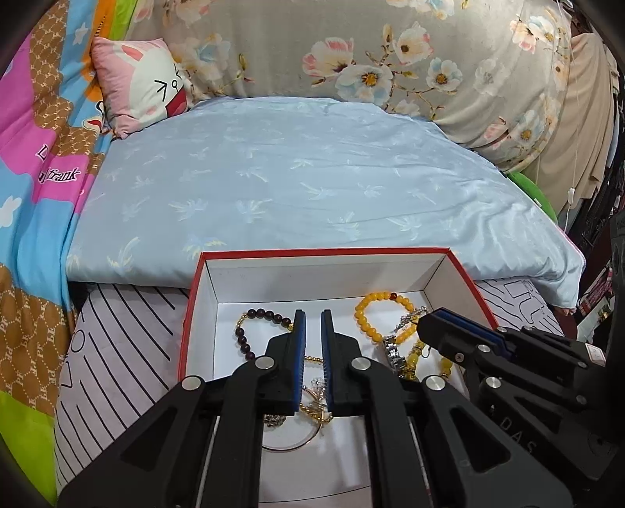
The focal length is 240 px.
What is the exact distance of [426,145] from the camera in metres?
0.662

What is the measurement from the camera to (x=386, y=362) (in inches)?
7.35

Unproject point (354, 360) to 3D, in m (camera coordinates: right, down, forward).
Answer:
(0.015, 0.038, 0.078)

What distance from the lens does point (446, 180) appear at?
0.450 m

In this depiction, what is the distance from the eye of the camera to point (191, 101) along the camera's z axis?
68.4 cm

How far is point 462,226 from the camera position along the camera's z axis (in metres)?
0.307

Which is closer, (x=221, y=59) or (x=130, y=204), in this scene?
(x=130, y=204)

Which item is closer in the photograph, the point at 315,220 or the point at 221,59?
the point at 315,220

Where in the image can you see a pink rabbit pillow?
[144,78]

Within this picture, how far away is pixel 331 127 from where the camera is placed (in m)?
0.593

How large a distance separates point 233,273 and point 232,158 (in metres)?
0.251

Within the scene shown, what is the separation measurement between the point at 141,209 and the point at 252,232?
15.1 centimetres

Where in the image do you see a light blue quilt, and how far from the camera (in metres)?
(293, 176), 0.335 metres

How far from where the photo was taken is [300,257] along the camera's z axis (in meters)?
0.187

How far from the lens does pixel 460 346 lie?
0.332ft

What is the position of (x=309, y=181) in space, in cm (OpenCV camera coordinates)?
(-0.4, -10.2, 33.0)

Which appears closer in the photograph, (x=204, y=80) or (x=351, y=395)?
(x=351, y=395)

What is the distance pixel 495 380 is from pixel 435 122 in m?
1.102

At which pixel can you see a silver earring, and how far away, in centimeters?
(318, 384), 16.8 centimeters

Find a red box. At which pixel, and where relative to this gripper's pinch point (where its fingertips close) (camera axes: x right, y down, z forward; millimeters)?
(390, 252), offset (68, -36, 71)

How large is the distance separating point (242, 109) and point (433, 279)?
2.353 ft
